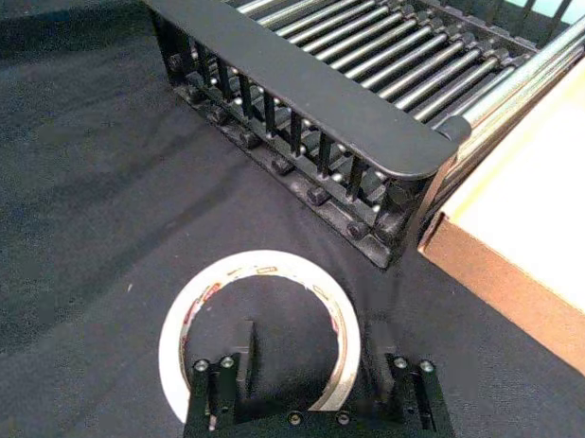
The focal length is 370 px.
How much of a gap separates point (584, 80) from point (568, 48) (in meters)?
0.07

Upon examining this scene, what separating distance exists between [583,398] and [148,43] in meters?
0.40

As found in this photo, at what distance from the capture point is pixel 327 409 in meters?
0.17

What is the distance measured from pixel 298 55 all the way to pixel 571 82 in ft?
0.62

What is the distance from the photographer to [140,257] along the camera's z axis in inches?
8.24

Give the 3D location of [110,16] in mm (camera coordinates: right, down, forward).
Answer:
(-177, -197, 365)

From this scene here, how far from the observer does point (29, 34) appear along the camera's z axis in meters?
0.34

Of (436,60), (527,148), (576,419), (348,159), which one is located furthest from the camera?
(436,60)

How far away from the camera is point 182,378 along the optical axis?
16.6 cm

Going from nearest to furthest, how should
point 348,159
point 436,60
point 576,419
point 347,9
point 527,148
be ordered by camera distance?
1. point 576,419
2. point 348,159
3. point 527,148
4. point 436,60
5. point 347,9

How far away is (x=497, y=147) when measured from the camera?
202 millimetres

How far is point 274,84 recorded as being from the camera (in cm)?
15.7

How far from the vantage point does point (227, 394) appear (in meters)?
0.14

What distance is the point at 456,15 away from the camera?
32.4 cm

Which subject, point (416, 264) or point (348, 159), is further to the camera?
point (348, 159)

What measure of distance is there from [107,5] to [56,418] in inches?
14.99

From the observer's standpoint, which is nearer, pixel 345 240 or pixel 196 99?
pixel 345 240

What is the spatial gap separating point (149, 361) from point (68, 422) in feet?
0.13

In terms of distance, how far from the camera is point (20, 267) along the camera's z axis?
0.676 ft

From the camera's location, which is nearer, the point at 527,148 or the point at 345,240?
the point at 345,240

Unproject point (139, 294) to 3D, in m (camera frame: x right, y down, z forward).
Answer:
(-0.080, 0.040, 0.196)

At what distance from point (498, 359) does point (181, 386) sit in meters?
0.15

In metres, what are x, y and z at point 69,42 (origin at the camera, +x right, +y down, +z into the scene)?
(-0.201, -0.160, 0.339)
